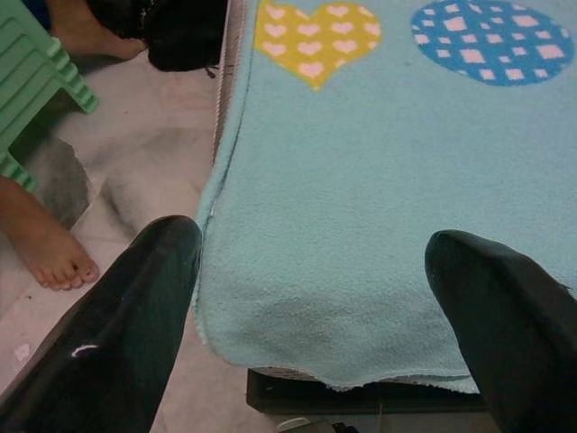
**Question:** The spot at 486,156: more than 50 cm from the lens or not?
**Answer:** No.

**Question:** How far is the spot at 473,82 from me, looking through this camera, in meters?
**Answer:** 0.283

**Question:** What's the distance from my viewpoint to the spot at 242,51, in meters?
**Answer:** 0.309

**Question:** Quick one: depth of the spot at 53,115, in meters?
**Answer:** 0.873

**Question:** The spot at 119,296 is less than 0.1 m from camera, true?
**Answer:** Yes.

